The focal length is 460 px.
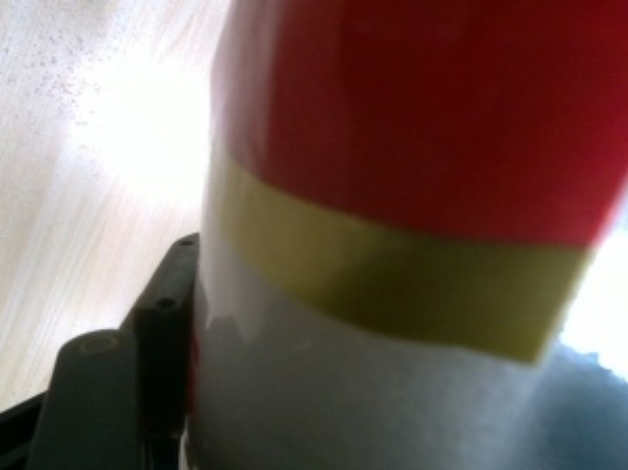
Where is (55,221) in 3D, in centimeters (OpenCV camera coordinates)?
(-12.8, -0.7, 21.6)

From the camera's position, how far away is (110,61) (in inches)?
8.17

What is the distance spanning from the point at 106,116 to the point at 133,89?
0.080ft

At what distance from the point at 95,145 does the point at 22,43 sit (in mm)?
73

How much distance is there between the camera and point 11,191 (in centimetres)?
17.8

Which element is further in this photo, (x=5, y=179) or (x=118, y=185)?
(x=118, y=185)

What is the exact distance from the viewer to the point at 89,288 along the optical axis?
0.277 meters

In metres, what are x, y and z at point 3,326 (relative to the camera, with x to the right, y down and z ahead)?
(-0.151, 0.044, 0.208)

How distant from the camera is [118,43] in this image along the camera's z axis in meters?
0.208

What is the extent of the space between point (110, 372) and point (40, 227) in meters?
0.179

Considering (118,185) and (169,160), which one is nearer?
(118,185)

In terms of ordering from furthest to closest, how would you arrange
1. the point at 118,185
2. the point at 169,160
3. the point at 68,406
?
the point at 169,160, the point at 118,185, the point at 68,406

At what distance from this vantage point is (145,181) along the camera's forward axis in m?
0.295

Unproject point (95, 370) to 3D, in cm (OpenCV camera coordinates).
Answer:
(-3.0, 1.9, 6.1)

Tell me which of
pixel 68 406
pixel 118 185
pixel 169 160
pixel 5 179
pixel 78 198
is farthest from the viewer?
pixel 169 160

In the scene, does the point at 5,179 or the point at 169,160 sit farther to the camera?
the point at 169,160

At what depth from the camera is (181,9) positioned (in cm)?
25.1

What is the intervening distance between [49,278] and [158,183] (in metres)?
0.108

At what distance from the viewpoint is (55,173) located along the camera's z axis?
0.660 feet

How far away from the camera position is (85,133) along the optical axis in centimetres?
21.1

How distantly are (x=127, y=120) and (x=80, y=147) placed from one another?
0.038 metres

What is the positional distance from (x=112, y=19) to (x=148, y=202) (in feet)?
0.454

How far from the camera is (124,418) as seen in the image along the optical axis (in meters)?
0.054
